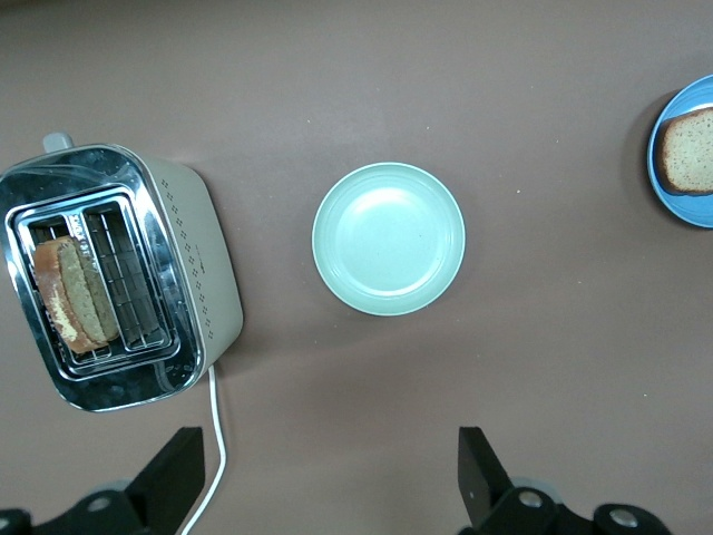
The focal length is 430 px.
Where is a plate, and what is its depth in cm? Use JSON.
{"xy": [390, 229], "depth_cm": 57.5}
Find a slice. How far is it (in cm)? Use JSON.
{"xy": [72, 292], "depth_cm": 36.5}
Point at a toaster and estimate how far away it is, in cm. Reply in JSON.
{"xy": [139, 216], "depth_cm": 39.3}
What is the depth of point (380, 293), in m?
0.583
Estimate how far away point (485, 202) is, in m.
0.582
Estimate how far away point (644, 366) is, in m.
0.617
